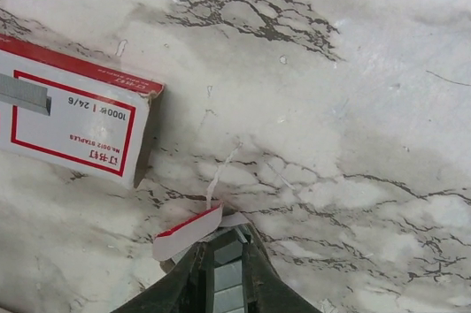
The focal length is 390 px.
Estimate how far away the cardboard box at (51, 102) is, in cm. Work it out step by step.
Physical span ≈ 3.9 cm
Edge pixels: (35, 158), (65, 55)
Span in the image = √((65 − 35)² + (158 − 55)²) = 107 px
Depth = focal length × physical span / span in the image = 390 × 3.9 / 107 = 14.2 cm
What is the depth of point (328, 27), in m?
0.134
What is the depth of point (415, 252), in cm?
17.4
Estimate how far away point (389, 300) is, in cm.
18.6
